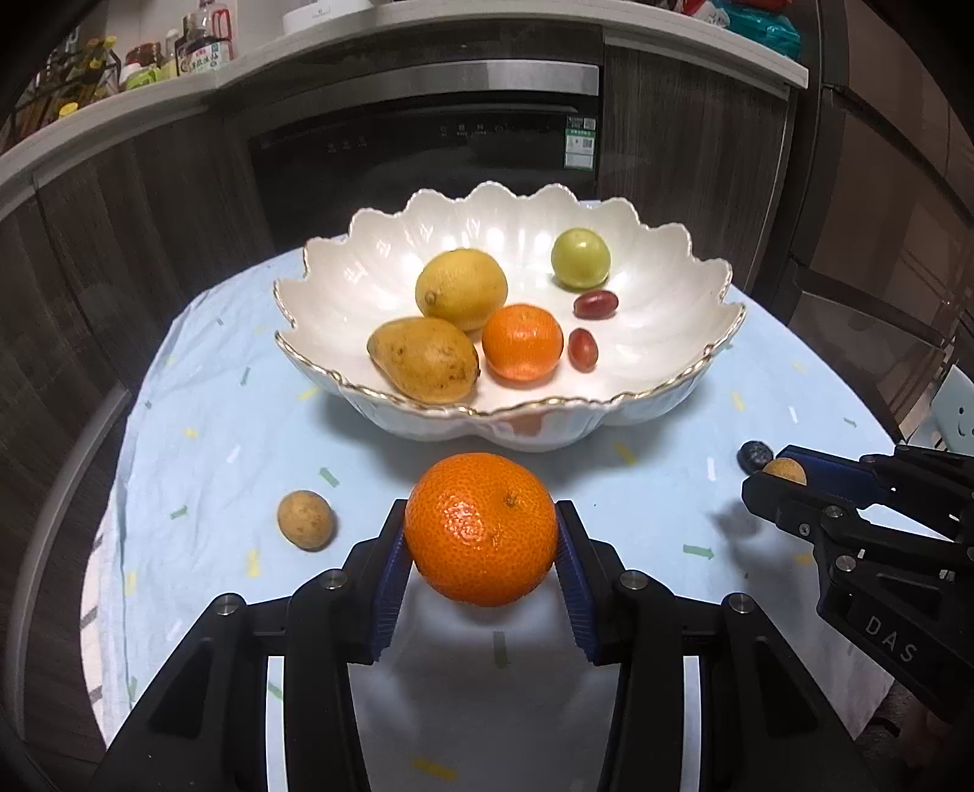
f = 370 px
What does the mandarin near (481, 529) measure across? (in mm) 42 millimeters wide.
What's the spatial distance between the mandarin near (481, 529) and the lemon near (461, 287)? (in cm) Around 15.5 centimeters, point to point.
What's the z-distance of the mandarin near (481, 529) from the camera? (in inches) Roughly 3.5 inches.
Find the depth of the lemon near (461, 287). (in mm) The camera is 206 millimeters from the lemon near (461, 287).
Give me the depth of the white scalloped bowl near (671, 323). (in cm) Approximately 21.9 centimeters.
